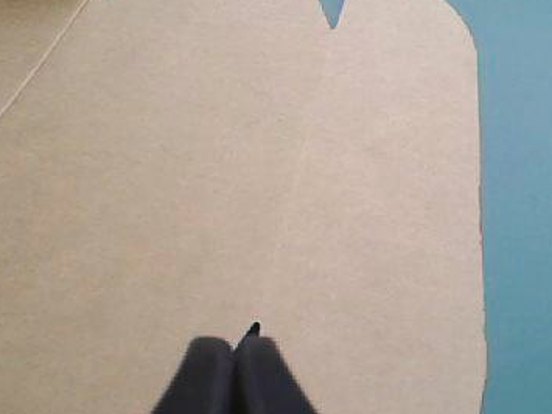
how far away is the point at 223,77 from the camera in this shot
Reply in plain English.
48.7 cm, roughly.
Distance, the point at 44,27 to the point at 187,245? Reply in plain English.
That's roughly 22.5 cm.
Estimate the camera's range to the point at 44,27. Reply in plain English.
50.9 cm from the camera.
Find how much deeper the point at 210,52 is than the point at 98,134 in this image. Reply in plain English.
Roughly 7.8 cm farther from the camera.
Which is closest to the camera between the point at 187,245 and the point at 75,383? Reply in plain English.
It's the point at 75,383.
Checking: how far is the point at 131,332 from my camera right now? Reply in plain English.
33.2 cm, roughly.
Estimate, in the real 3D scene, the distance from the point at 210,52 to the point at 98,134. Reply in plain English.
The distance is about 11.5 cm.
